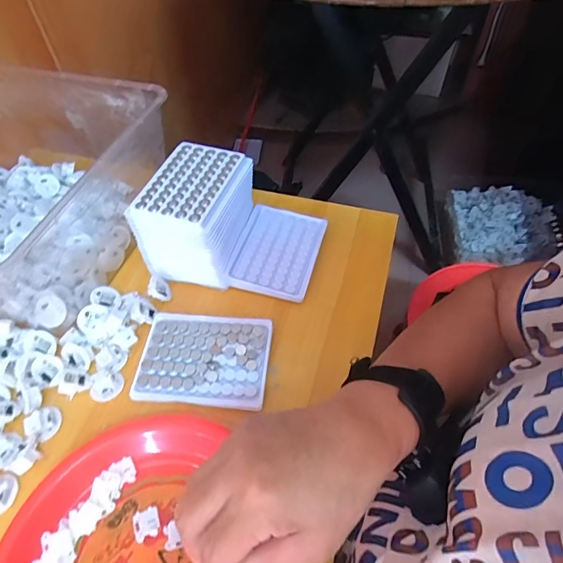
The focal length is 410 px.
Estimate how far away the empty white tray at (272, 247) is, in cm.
49.5
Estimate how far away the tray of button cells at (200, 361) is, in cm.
41.6
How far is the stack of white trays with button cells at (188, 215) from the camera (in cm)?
47.3
